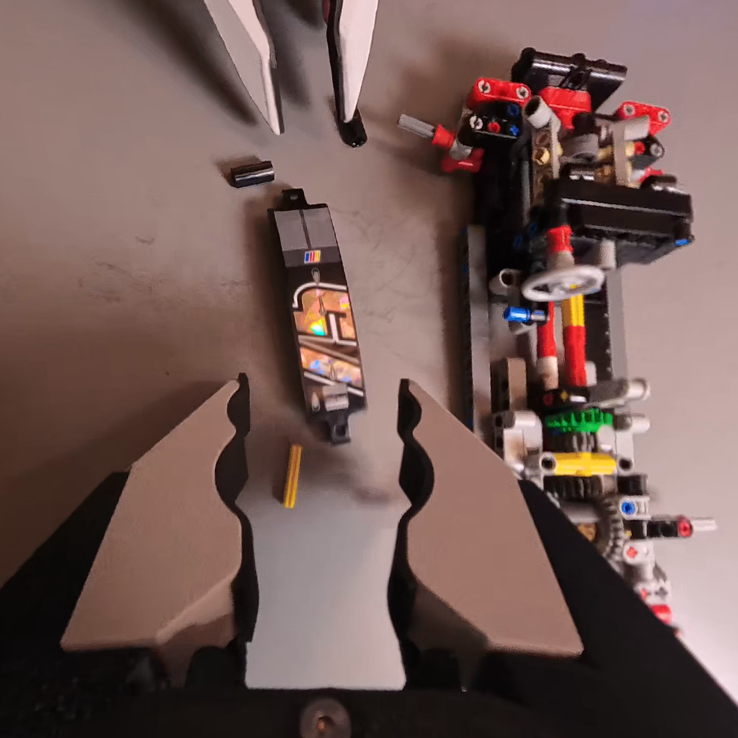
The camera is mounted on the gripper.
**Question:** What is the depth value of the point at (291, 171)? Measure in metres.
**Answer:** Around 0.190 m.

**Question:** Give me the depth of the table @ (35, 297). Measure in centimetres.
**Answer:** It's roughly 15.2 cm from the lens.

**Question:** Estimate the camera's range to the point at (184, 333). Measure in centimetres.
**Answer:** I'd estimate 16.4 cm.

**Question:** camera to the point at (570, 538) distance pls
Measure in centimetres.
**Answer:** That's 7.9 cm.

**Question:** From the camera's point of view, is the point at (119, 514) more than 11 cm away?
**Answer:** no

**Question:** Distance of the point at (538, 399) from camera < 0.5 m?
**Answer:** yes

